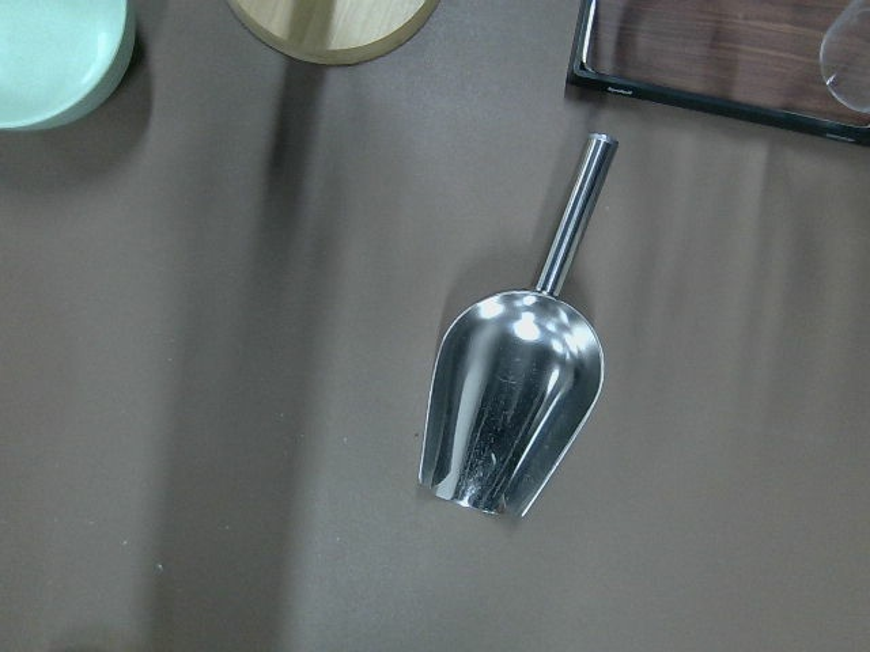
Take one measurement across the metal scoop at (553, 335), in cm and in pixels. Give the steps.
Physical span ≈ 7.8 cm
Opposite edges: (489, 296), (604, 366)
Span in pixels = √((604 - 489)² + (366 - 296)²) = 135 px
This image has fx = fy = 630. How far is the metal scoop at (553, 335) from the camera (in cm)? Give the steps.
Depth = focal length × physical span / span in pixels = 630 × 7.8 / 135 = 36.4 cm
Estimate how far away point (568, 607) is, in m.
0.411
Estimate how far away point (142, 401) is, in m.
0.395
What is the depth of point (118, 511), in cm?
39.6
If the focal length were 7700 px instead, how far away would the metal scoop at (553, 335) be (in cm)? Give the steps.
Depth = focal length × physical span / span in pixels = 7700 × 7.8 / 135 = 444.9 cm
